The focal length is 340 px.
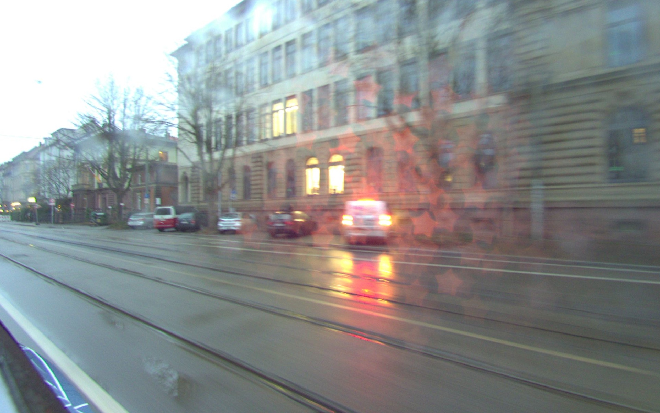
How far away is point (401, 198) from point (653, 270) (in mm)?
12536

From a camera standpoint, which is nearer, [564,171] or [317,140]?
[564,171]

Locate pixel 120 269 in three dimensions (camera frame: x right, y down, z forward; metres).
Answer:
(-5.84, 1.77, 9.79)

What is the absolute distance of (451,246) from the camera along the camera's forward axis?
42.3 feet

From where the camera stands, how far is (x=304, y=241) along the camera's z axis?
1996 cm

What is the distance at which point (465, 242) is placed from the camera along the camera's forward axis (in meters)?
14.2

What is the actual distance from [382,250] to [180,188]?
31.4 metres

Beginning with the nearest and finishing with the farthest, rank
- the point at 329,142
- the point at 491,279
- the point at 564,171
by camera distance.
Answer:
the point at 564,171
the point at 491,279
the point at 329,142

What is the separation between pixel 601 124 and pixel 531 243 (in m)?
5.65

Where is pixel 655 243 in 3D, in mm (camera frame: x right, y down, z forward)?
(12783, 1429, 13271)

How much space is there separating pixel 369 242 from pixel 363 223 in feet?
2.67

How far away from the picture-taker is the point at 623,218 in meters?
14.0

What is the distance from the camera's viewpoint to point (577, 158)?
15.0 m

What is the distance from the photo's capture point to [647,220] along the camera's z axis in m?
13.5

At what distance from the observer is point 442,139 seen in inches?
551

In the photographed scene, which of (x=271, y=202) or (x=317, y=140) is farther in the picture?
(x=271, y=202)

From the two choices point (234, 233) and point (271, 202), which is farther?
point (271, 202)

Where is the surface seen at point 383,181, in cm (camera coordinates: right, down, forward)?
(368, -144, 2169)

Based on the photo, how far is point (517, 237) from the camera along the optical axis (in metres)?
16.3

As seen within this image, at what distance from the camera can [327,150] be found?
2460cm

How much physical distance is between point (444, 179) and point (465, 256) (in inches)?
117

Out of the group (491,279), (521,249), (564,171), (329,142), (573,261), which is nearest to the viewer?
(573,261)

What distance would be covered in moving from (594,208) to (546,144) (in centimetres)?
336
